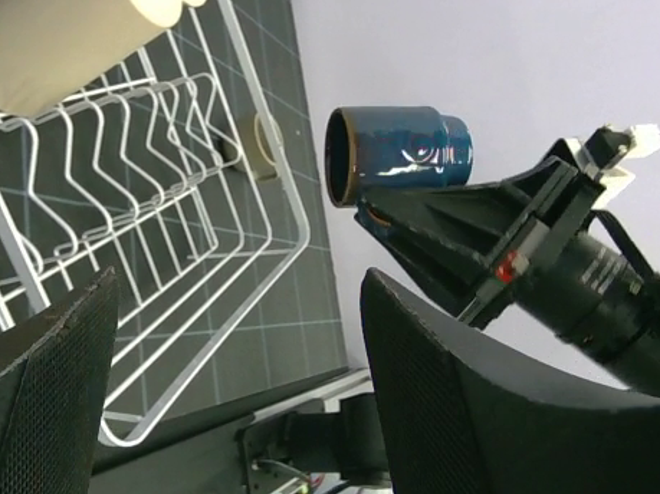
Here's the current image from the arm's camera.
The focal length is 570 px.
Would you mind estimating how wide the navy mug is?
about 0.051 m
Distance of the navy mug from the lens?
about 0.331 m
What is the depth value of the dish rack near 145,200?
about 0.516 m
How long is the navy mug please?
about 0.088 m
